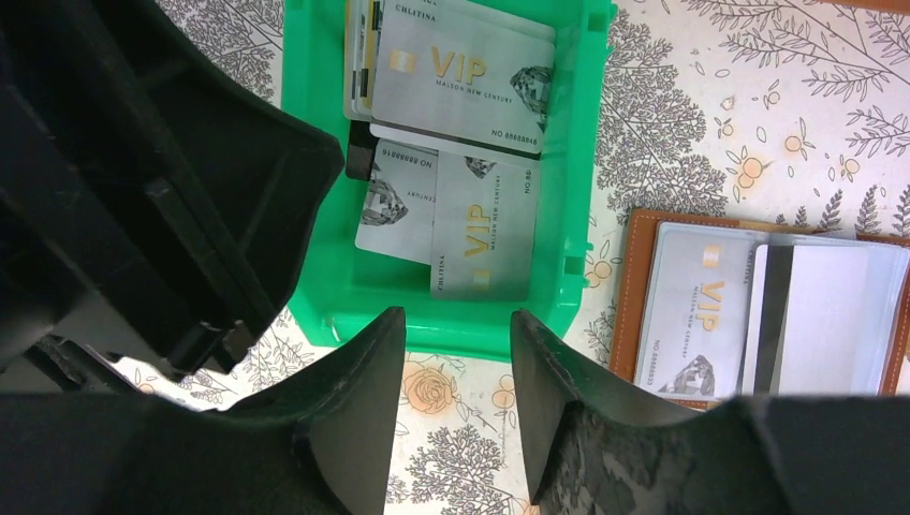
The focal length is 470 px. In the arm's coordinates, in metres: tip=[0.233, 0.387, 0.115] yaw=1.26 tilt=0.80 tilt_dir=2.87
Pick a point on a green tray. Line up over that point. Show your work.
Green tray: pixel (355, 281)
Going straight down, the gripper lands at: (465, 284)
Offset right in the picture ≈ -0.059 m
Offset up in the picture ≈ 0.001 m
Picture right, in the arm's axes = (cos(yaw), sin(yaw)) = (cos(1.26), sin(1.26)) = (0.306, 0.952)
Picture up, in the arm's axes = (-sin(yaw), cos(yaw)) = (-0.952, 0.306)
Move = offset right * picture right + offset up * picture up = -0.059 * (0.306, 0.952) + 0.001 * (-0.952, 0.306) = (-0.019, -0.056) m
New position = tip + move = (0.233, 0.387) + (-0.019, -0.056) = (0.214, 0.331) m
Length of the move = sqrt((-0.019)^2 + (-0.056)^2) = 0.059 m
Already lined up (within 0.02 m)? 0.059 >= 0.02, so no
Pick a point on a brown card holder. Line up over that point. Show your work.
Brown card holder: pixel (646, 219)
Going straight down, the gripper lands at: (465, 284)
Offset right in the picture ≈ 0.094 m
Offset up in the picture ≈ 0.033 m
Picture right, in the arm's axes = (cos(yaw), sin(yaw)) = (cos(1.26), sin(1.26)) = (0.306, 0.952)
Picture up, in the arm's axes = (-sin(yaw), cos(yaw)) = (-0.952, 0.306)
Move = offset right * picture right + offset up * picture up = 0.094 * (0.306, 0.952) + 0.033 * (-0.952, 0.306) = (-0.003, 0.100) m
New position = tip + move = (0.233, 0.387) + (-0.003, 0.100) = (0.230, 0.487) m
Length of the move = sqrt((-0.003)^2 + 0.100^2) = 0.100 m
Already lined up (within 0.02 m)? 0.100 >= 0.02, so no
